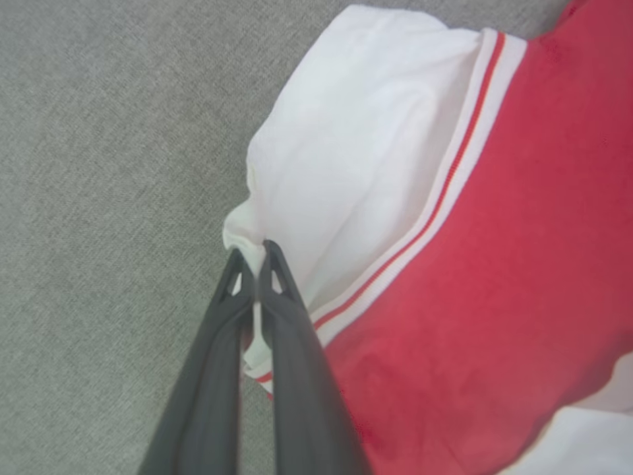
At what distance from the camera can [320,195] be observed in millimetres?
135

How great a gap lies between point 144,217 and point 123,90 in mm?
58

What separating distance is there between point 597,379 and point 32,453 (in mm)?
259

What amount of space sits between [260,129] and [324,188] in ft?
0.120

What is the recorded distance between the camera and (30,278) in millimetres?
133

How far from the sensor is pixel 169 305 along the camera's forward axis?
13.7 cm

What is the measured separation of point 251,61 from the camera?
0.133 metres

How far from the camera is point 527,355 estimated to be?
145mm

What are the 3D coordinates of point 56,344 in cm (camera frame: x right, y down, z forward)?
(-12.0, 5.0, 13.5)

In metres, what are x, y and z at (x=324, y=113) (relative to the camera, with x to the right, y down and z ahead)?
(0.003, -0.052, 0.136)

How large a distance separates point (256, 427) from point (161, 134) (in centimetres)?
13.5

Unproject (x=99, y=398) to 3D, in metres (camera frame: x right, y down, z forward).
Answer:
(-0.099, 0.075, 0.138)

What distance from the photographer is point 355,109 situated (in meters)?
0.137

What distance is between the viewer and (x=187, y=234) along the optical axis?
135 millimetres

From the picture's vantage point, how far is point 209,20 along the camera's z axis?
0.432 feet

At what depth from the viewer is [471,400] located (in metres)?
0.143

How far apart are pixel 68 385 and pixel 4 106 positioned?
0.448 feet

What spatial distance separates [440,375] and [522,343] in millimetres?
37
